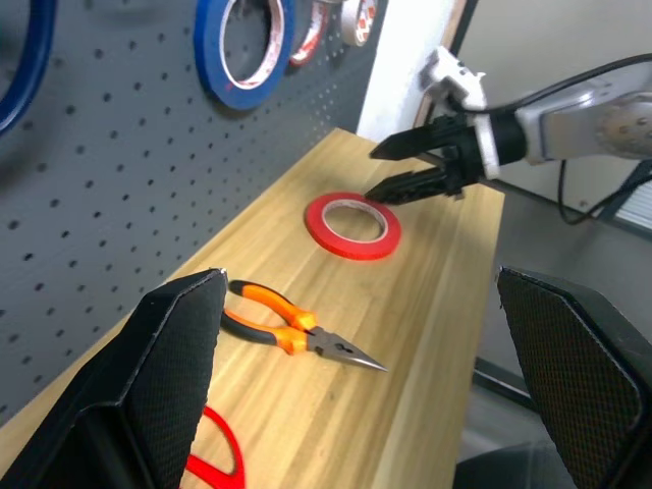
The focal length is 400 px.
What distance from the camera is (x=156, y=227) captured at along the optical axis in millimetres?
358

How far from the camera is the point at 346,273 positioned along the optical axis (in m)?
0.413

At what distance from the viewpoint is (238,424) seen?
0.933 feet

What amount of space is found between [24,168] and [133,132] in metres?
0.079

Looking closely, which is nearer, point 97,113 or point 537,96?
point 97,113

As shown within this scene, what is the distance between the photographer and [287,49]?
0.380 m

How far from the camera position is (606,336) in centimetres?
6.6

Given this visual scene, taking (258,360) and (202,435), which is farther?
(258,360)

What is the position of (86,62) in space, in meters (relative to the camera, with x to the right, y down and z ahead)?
(-0.132, -0.102, 0.219)

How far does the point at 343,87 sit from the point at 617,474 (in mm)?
646

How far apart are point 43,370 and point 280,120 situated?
1.119 ft

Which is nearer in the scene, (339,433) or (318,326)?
(339,433)

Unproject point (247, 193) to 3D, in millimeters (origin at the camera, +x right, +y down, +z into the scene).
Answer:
(-88, -60, 458)

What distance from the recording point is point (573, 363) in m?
0.071

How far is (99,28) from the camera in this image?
0.716 ft

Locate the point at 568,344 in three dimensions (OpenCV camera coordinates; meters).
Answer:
(0.045, 0.018, 0.073)

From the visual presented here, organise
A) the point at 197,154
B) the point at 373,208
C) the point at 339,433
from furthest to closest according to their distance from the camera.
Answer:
1. the point at 373,208
2. the point at 197,154
3. the point at 339,433

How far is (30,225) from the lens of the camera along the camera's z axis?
0.766 feet

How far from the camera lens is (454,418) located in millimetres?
314

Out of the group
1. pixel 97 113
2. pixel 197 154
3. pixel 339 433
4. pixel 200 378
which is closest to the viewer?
pixel 200 378

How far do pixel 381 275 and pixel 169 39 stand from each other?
0.281 metres

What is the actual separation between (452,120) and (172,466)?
38.9 centimetres

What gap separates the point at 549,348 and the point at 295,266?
0.334m
